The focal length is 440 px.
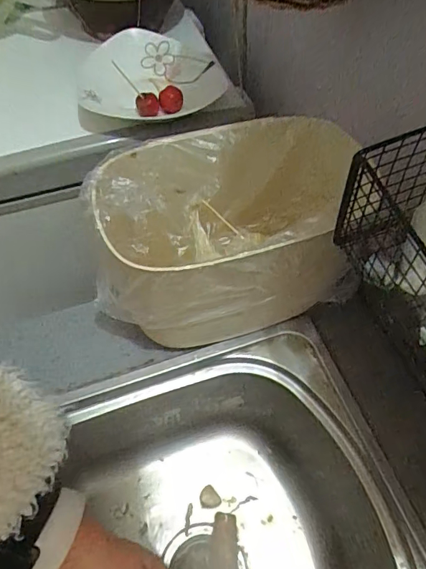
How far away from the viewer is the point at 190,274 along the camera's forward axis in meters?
0.36

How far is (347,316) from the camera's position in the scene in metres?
0.49

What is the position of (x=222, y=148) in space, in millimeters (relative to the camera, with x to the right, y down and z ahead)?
(10, -136, 442)

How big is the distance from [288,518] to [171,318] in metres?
0.37

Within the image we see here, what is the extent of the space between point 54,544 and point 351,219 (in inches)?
13.16

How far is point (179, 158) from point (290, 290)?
0.17m

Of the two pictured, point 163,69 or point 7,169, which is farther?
point 163,69

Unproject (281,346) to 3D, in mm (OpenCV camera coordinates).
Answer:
(83, 74, 528)

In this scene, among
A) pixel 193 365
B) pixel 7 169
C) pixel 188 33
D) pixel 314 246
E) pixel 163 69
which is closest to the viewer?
pixel 314 246

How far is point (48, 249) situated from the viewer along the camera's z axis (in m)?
0.69

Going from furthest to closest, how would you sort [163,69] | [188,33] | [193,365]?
1. [188,33]
2. [163,69]
3. [193,365]

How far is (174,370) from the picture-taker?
50.5 centimetres

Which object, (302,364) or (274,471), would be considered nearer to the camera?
(302,364)

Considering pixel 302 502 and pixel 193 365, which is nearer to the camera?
pixel 193 365

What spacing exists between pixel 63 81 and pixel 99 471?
2.348 ft

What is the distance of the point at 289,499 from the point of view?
23.96 inches

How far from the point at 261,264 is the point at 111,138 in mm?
342

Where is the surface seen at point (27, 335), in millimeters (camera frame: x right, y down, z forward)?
(-221, 60, 524)

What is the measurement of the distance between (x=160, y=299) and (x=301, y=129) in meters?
0.24

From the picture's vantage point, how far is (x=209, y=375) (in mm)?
516

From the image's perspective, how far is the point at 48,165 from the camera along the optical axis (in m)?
0.59

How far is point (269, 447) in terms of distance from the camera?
0.63 metres

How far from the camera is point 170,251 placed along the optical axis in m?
0.44
